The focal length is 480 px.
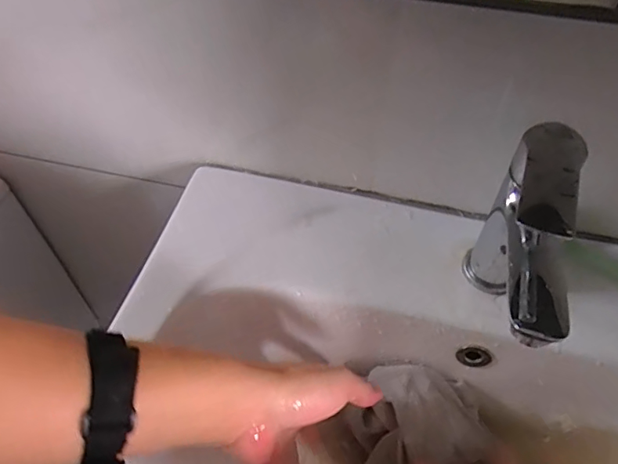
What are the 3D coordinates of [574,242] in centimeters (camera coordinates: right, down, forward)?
(22.5, 0.9, 40.8)

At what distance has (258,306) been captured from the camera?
1.404ft

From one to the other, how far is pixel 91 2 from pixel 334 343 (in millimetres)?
326

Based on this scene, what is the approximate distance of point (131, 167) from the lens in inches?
21.27

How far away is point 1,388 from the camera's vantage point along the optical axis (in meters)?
0.24

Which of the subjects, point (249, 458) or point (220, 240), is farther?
point (220, 240)

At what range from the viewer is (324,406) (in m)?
0.33

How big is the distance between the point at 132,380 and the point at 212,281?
6.13 inches

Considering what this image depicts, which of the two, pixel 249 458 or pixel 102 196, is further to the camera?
pixel 102 196

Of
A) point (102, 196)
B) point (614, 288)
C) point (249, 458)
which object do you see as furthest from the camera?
point (102, 196)

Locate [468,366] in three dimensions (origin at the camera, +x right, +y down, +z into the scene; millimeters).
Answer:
(144, 121, 434)

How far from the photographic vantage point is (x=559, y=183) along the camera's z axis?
0.29 metres

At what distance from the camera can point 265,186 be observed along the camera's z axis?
0.48 metres

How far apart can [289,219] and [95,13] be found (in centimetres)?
23.4

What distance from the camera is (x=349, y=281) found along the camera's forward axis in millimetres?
430

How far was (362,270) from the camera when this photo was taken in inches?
17.08

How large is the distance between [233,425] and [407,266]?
21.2 cm

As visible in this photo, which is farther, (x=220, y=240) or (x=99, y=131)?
(x=99, y=131)

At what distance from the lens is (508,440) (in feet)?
1.47

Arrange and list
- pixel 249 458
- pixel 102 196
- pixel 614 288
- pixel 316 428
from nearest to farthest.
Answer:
pixel 249 458
pixel 614 288
pixel 316 428
pixel 102 196

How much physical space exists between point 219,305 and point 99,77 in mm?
215

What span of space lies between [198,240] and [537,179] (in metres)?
0.29

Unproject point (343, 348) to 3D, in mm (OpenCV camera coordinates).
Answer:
(32, 108, 449)
